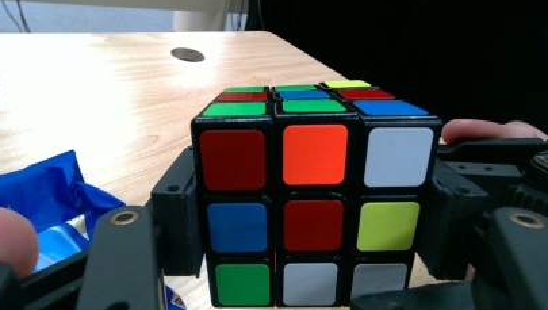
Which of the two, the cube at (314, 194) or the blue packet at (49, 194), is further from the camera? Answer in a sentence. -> Of the pair the cube at (314, 194) and the blue packet at (49, 194), the one farther out is the blue packet.
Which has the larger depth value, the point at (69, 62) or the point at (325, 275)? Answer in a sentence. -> Of the point at (69, 62) and the point at (325, 275), the one farther from the camera is the point at (69, 62).
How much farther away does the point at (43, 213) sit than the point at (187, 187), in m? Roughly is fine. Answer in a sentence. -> The difference in camera distance, the point at (43, 213) minus the point at (187, 187), is 0.10 m.
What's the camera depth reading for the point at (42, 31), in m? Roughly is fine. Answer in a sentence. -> The distance from the camera to the point at (42, 31) is 1.30 m.
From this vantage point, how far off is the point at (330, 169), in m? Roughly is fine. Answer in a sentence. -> From where the picture was taken, the point at (330, 169) is about 0.07 m away.
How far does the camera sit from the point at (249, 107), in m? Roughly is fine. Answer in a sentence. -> The camera is separated from the point at (249, 107) by 0.08 m.
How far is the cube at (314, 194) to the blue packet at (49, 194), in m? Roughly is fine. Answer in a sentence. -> A string stretched from the cube at (314, 194) to the blue packet at (49, 194) would measure 0.17 m.
